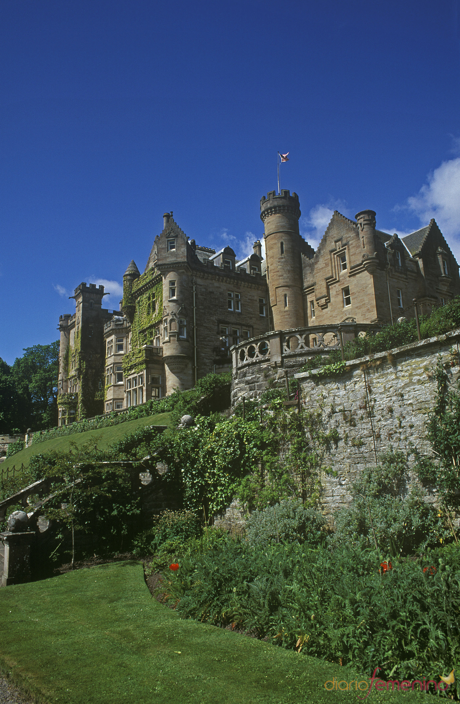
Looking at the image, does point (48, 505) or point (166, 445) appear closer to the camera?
point (48, 505)

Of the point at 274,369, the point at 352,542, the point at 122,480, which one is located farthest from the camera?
the point at 274,369

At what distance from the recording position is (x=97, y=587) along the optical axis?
10.1 m

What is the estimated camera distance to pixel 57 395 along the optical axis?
58719mm

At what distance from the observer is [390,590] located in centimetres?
577

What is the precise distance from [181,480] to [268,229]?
86.1ft

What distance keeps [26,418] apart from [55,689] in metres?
55.7

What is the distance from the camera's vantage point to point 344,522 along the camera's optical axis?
962 centimetres

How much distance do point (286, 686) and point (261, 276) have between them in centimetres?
3649

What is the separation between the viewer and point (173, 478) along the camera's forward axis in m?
15.0

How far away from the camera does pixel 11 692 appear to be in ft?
18.2

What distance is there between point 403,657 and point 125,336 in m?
43.0

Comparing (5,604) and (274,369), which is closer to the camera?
(5,604)

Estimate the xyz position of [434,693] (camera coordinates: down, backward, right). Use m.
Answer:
(3.72, -4.85, 2.23)

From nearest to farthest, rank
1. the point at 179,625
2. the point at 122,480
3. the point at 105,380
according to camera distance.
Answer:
the point at 179,625, the point at 122,480, the point at 105,380

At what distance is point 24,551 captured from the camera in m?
11.1

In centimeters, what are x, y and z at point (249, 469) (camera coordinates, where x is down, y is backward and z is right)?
(347, -1320, 59)

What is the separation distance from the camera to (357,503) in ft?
32.4

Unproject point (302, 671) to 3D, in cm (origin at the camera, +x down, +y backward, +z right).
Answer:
(394, -550, 89)

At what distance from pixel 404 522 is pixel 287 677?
450 cm

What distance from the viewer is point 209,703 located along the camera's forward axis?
4992mm

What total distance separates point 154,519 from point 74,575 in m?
3.19

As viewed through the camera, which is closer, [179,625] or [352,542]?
[179,625]
